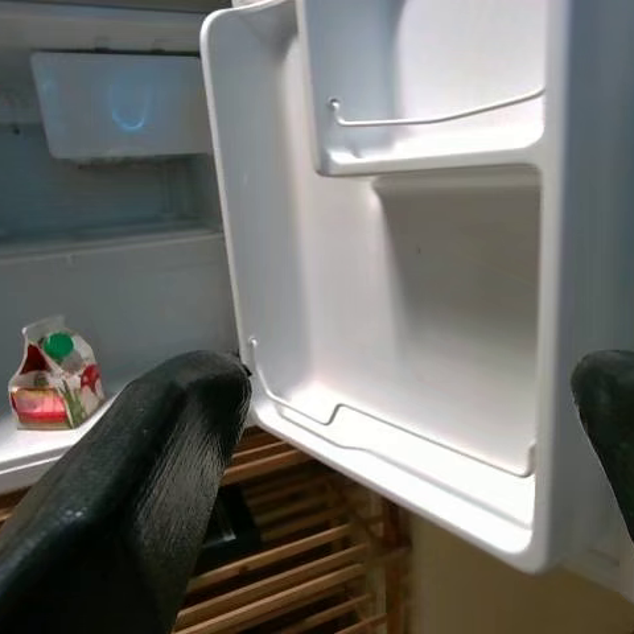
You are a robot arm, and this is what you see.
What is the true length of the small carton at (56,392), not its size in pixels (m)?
approximately 0.120m

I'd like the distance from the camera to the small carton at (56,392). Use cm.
approximately 57.1cm

